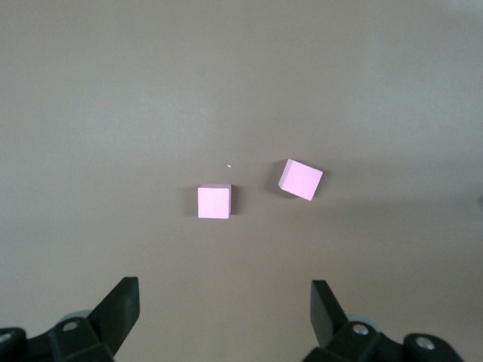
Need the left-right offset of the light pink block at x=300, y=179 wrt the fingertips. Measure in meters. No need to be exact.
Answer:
right: 0.12
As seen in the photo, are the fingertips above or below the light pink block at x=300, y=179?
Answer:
below
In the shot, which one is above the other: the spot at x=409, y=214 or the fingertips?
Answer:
the spot at x=409, y=214
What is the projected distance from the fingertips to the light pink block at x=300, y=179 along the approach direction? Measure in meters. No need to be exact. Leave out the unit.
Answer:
0.40
